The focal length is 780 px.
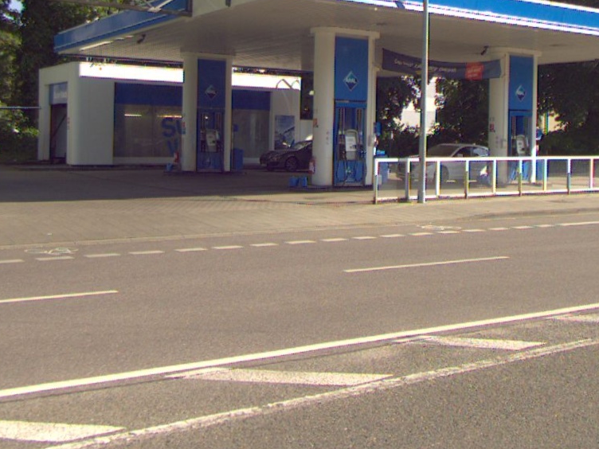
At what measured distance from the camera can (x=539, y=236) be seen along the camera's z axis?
43.5ft

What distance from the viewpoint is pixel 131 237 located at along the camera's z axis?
12423 millimetres

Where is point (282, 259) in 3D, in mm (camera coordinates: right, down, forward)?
(-230, 422, 10053)

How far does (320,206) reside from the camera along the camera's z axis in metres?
17.4

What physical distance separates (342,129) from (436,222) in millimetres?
9032

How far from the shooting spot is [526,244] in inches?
472

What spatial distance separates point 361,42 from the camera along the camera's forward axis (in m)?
23.9

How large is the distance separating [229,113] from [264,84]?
96.6 inches

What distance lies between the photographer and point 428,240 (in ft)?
40.8

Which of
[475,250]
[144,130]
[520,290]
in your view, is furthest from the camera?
[144,130]

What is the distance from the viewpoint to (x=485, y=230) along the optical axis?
46.3 ft

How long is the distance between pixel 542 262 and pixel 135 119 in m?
27.9

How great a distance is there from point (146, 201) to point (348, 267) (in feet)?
28.6

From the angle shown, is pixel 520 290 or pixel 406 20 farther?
pixel 406 20

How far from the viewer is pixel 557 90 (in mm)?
45469

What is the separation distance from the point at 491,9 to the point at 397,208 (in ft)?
24.3

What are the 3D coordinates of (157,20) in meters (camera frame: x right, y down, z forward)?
(-4.43, -6.07, 23.67)

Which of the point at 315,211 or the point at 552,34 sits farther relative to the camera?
the point at 552,34

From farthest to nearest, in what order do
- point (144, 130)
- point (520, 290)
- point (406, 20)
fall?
point (144, 130) > point (406, 20) > point (520, 290)

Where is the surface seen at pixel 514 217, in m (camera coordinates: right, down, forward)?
(4.37, -0.16, 16.47)

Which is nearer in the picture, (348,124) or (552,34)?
(348,124)

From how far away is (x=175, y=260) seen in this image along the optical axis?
981cm

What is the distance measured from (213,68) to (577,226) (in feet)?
63.2
